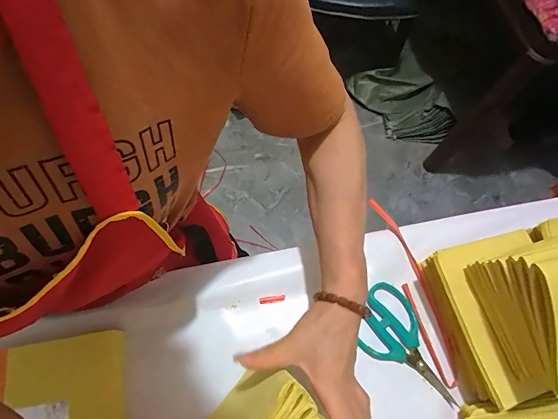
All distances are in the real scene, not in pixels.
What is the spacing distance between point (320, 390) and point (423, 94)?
1.552 m

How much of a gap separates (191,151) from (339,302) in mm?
177

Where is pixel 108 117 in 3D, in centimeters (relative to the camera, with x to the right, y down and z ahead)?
(-9.2, -4.9, 18.7)

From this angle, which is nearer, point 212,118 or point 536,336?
point 212,118

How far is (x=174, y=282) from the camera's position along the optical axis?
443 millimetres

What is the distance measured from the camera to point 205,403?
39.0cm

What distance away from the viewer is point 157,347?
1.364 ft

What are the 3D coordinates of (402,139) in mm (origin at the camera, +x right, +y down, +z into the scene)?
(570, -324, 1616)

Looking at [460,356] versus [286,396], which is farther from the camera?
[460,356]

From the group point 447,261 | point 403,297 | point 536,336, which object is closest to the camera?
point 536,336

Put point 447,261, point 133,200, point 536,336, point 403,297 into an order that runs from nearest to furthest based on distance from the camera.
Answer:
point 133,200, point 536,336, point 447,261, point 403,297

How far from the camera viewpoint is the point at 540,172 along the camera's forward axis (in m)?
1.590

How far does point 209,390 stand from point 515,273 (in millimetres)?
339

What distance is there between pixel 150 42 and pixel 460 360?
0.452 metres

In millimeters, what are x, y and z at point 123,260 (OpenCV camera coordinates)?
(-128, 42, 287)

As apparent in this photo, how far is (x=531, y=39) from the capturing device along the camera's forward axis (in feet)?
3.098

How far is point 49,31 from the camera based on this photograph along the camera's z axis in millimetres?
150

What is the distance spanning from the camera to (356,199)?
1.140 ft

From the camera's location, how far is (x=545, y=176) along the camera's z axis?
5.135 feet

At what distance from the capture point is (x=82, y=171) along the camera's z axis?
7.65 inches

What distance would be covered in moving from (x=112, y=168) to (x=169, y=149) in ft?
0.130

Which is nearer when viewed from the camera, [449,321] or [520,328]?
[520,328]

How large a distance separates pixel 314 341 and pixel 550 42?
3.379ft
